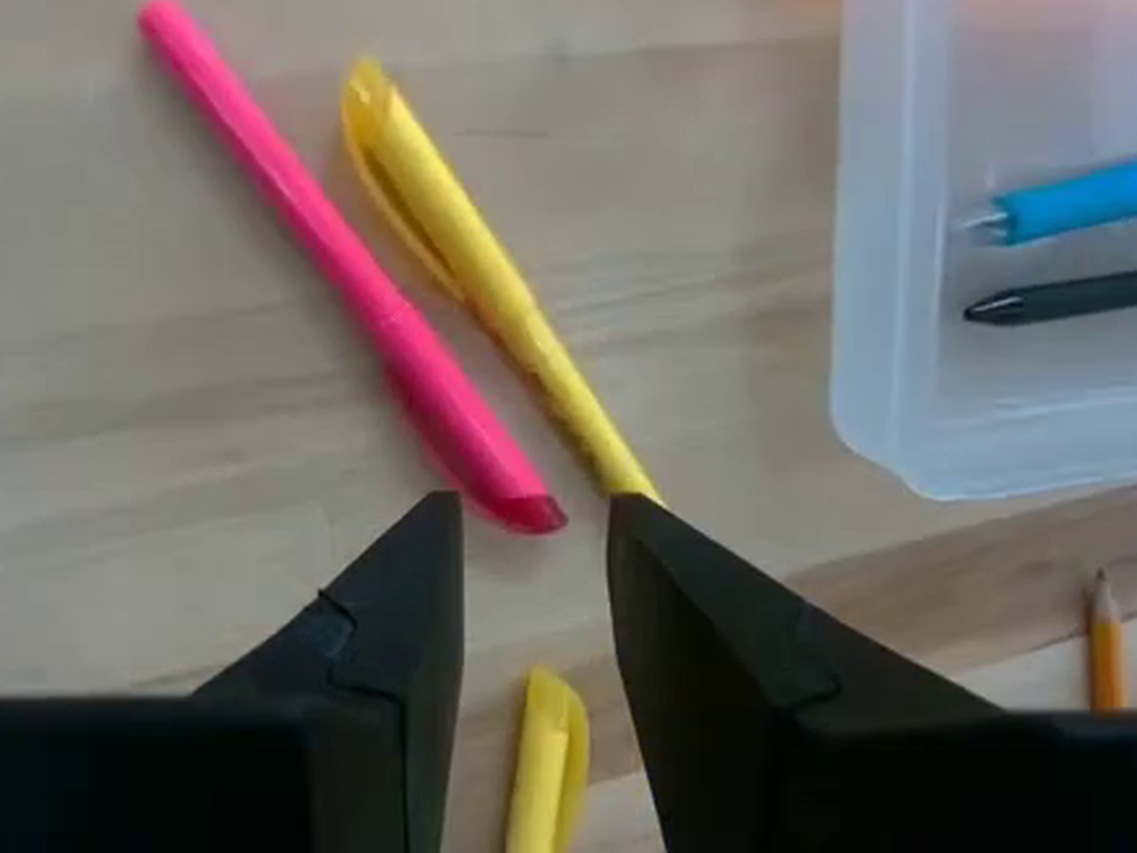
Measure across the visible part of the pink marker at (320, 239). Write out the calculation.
Real size ≈ 13.9 cm
Edge pixels: (147, 3), (535, 531)
Size in pixels = √((535 - 147)² + (531 - 3)²) = 655 px
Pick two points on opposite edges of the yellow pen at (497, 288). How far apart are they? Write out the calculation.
Real size ≈ 1.4 cm
Edge pixels: (469, 308), (521, 273)
Size in pixels = √((521 - 469)² + (308 - 273)²) = 63 px
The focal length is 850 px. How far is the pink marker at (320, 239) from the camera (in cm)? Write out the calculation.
Depth = focal length · real size / size in pixels = 850 · 13.9 / 655 = 18.0 cm
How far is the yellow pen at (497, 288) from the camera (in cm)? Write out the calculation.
Depth = focal length · real size / size in pixels = 850 · 1.4 / 63 = 18.9 cm
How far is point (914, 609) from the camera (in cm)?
24.6
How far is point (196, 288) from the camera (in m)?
0.18
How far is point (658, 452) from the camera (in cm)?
21.5
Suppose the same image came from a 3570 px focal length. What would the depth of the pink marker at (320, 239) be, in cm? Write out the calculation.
Depth = focal length · real size / size in pixels = 3570 · 13.9 / 655 = 75.8 cm
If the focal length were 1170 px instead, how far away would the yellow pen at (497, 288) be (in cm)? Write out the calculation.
Depth = focal length · real size / size in pixels = 1170 · 1.4 / 63 = 26.0 cm
